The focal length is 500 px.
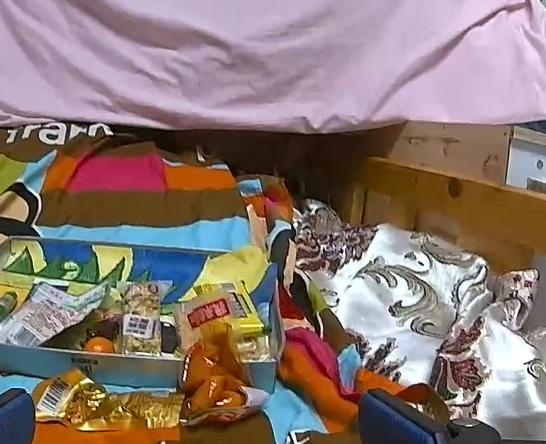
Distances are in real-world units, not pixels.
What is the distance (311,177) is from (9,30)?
69.5cm

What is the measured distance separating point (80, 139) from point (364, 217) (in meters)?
0.509

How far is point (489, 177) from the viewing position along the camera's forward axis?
0.572 m

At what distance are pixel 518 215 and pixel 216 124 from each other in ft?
1.685

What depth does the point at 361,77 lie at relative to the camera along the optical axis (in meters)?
0.799

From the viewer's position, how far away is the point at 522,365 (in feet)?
0.971

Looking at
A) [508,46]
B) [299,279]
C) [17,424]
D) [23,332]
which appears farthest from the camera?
[508,46]

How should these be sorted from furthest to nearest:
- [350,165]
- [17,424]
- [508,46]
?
1. [350,165]
2. [508,46]
3. [17,424]

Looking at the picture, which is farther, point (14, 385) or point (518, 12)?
point (518, 12)

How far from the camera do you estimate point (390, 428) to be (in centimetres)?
10.7

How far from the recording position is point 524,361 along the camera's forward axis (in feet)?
0.975

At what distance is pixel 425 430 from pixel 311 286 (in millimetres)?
457

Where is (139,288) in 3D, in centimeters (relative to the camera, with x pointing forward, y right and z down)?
(49.9, -13.6, 6.8)

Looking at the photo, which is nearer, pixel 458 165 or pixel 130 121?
pixel 458 165

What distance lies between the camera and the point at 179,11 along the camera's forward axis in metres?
0.807

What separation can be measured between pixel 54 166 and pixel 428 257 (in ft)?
1.806

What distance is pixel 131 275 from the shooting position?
60.1 cm

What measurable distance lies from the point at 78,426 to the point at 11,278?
0.978 feet

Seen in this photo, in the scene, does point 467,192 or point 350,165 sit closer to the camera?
point 467,192

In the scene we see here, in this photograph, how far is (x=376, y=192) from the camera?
83.5 centimetres

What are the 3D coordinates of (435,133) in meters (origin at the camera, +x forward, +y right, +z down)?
(0.699, 0.238, -0.131)

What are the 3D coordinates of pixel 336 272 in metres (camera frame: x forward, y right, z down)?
(0.613, 0.079, 0.061)

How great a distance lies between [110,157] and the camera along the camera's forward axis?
762 millimetres
